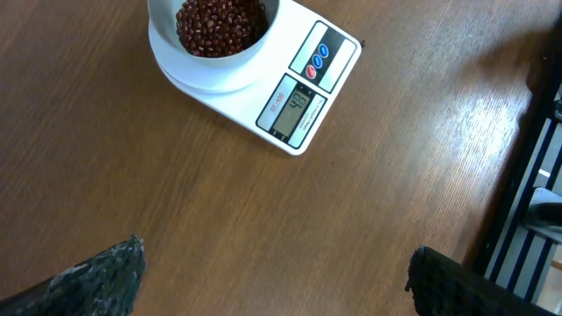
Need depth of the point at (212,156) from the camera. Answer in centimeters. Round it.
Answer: 33 cm
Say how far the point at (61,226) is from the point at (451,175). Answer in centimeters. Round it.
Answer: 45 cm
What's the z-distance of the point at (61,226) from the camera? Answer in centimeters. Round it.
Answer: 31 cm
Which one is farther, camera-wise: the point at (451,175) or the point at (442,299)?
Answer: The point at (451,175)
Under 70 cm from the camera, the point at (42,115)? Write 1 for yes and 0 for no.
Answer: 1
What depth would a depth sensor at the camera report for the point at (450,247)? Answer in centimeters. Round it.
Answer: 32 cm
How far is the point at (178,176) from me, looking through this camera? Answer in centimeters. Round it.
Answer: 32 cm
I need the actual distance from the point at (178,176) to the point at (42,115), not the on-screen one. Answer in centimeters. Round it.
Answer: 18 cm
